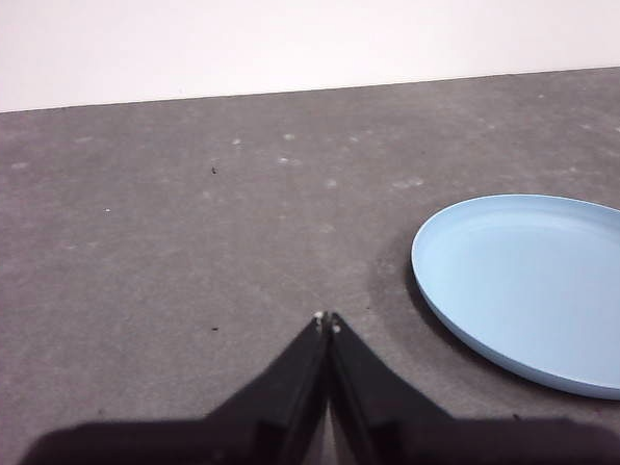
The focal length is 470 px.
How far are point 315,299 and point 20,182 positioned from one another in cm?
36.0

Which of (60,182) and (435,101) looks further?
(435,101)

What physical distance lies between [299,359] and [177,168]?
454 millimetres

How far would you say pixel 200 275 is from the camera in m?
0.354

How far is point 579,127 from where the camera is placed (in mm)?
595

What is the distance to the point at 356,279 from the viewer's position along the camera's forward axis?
0.345 metres

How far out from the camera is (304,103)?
708 millimetres

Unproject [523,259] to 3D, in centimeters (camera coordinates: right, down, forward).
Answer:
(15.9, 2.0, 34.8)

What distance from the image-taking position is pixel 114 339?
0.299 meters

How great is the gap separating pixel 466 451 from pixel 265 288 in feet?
0.955

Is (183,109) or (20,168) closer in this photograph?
(20,168)

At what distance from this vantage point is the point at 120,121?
657 mm

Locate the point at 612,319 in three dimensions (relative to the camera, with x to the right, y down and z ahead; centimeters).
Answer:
(19.0, 5.5, 29.2)

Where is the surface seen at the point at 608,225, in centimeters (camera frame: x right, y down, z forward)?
(23.3, -0.6, 36.4)

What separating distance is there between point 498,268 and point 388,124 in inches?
13.14

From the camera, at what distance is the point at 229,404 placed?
0.278 feet

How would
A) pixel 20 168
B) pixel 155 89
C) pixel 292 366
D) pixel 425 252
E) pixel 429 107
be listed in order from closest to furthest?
pixel 292 366, pixel 425 252, pixel 20 168, pixel 429 107, pixel 155 89

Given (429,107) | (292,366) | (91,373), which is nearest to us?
(292,366)

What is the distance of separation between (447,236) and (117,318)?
24.4cm

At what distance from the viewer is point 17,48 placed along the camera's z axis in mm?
666

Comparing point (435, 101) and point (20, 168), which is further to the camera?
point (435, 101)

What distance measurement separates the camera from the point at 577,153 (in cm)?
52.8

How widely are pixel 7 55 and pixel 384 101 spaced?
532 mm
